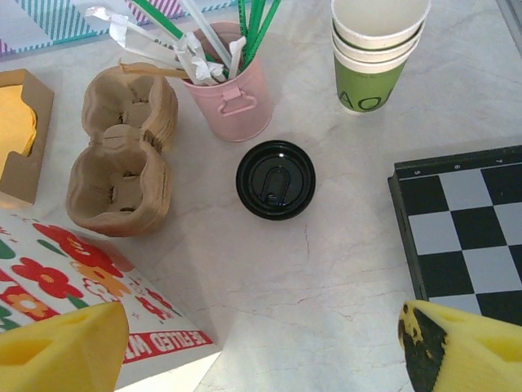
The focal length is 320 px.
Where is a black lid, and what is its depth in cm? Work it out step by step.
Position in the image: (276, 173)
Edge pixels: (276, 140), (276, 220)
Span in the image = 220 - 140 = 80 px
True span ≈ 9.0 cm
Distance = focal length · true span / span in the image = 320 · 9.0 / 80 = 36.0 cm
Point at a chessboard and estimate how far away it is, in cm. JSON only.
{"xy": [457, 203], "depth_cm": 31.7}
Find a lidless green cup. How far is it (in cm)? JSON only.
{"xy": [364, 83], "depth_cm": 34.5}
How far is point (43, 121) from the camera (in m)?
0.50
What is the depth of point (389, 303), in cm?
33.5
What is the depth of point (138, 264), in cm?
40.3
